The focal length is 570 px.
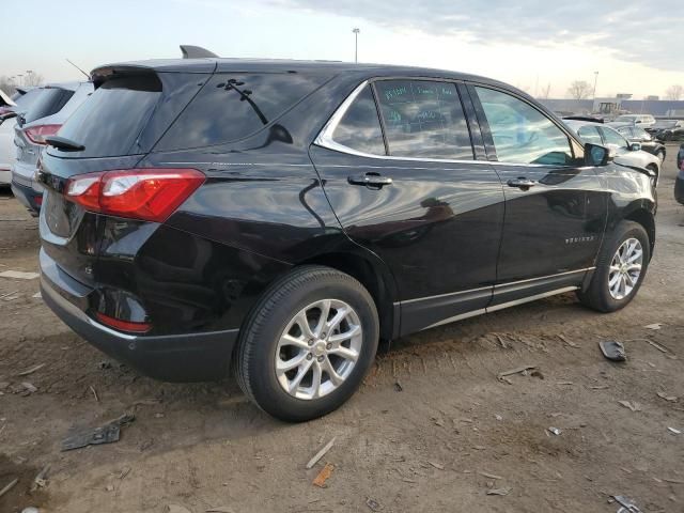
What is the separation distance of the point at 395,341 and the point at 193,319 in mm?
1907

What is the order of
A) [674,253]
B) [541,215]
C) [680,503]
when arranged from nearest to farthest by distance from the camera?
[680,503] → [541,215] → [674,253]

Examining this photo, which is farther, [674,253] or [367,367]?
[674,253]

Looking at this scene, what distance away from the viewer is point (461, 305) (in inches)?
142

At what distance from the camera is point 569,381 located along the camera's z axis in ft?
11.8

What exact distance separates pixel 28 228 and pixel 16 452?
5.64 m

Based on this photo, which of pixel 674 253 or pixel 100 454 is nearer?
pixel 100 454

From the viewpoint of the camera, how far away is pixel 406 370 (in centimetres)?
369

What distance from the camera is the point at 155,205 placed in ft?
8.02

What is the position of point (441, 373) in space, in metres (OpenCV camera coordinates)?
(0.64, 0.75, 3.66)

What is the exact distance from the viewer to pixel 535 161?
3961mm

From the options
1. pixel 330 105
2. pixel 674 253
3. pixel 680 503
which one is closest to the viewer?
pixel 680 503

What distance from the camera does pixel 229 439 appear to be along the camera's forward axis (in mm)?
2889

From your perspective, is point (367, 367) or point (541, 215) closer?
point (367, 367)

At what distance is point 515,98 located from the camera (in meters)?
3.92

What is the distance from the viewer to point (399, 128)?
3.27 metres

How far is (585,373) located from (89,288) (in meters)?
3.00

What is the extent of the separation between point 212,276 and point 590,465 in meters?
1.99

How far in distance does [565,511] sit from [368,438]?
3.17ft

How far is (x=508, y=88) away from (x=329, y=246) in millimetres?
1928

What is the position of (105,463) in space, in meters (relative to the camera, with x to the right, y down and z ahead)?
(-1.11, 0.97, 2.68)

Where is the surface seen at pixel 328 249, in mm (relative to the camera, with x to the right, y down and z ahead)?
(-67, -35, 2885)

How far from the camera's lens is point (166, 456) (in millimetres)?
2736
